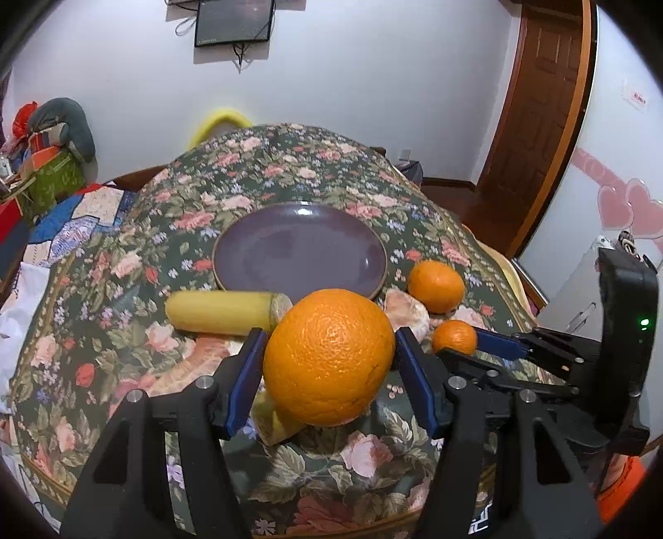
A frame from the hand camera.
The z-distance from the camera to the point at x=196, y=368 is 15.8 cm.
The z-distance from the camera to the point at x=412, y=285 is 25.4 cm.
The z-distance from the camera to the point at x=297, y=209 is 34.5 cm.
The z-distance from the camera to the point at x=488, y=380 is 12.1 cm.
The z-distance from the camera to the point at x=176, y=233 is 29.6 cm.
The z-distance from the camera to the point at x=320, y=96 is 127.1 cm.
